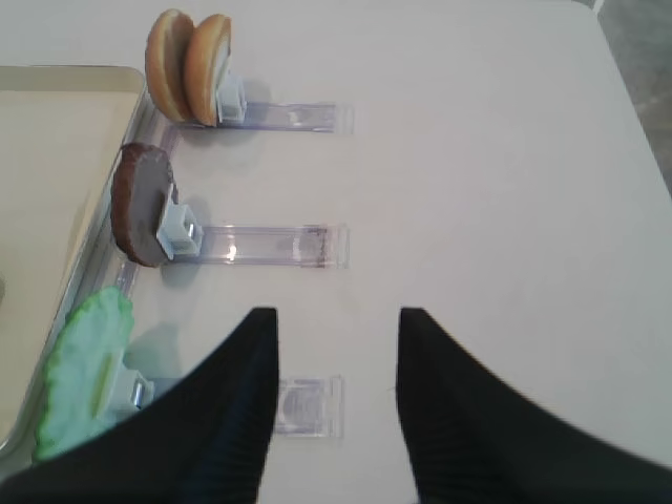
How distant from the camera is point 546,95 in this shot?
51.0cm

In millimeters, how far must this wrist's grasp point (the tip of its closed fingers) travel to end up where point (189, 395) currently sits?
48

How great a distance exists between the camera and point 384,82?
1.724 feet

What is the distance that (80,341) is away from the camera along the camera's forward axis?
277 millimetres

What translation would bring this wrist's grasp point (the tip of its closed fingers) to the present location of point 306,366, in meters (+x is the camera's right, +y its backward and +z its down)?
(-0.023, -0.236, 0.067)

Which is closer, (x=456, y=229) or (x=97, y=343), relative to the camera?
(x=97, y=343)

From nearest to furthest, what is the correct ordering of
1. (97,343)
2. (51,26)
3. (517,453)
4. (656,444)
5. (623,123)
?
(517,453)
(97,343)
(656,444)
(623,123)
(51,26)

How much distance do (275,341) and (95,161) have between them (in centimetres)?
41.9

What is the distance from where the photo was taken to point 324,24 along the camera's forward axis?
58.6 centimetres

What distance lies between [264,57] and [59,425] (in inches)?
16.38

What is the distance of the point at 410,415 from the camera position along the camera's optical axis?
108 millimetres

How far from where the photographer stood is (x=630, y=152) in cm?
46.6

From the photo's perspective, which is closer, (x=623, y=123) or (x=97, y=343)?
(x=97, y=343)

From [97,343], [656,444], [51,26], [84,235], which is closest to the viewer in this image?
[97,343]

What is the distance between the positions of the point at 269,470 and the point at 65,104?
406mm

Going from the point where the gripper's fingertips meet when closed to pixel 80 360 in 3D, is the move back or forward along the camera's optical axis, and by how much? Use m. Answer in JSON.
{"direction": "forward", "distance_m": 0.155}

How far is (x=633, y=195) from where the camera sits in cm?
43.8

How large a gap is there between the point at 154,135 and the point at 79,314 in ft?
0.830

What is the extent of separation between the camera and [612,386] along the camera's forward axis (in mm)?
349

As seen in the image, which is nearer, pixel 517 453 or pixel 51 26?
pixel 517 453

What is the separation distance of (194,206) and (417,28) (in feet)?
1.070

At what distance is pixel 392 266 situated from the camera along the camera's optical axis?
0.402 m

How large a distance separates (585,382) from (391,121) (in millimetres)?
279

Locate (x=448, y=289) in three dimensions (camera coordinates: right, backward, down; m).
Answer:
(0.084, -0.390, 0.041)

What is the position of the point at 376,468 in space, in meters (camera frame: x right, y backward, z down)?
(0.023, -0.323, 0.146)

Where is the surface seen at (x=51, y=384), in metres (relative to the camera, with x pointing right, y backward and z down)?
(-0.141, -0.254, 0.073)

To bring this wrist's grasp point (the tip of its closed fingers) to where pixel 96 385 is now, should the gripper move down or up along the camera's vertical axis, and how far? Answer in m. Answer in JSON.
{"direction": "down", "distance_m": 0.060}
